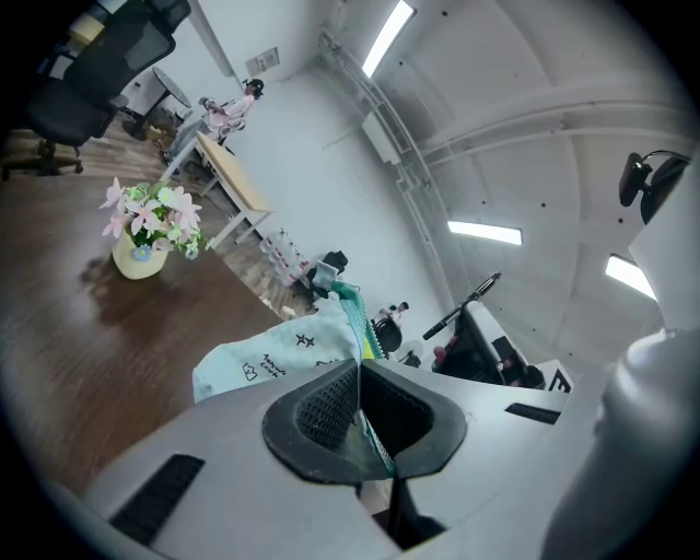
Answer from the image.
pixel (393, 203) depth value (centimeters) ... 336
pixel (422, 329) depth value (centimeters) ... 487
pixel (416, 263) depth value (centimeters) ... 399
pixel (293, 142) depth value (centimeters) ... 249
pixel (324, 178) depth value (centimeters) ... 288
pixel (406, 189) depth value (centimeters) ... 286
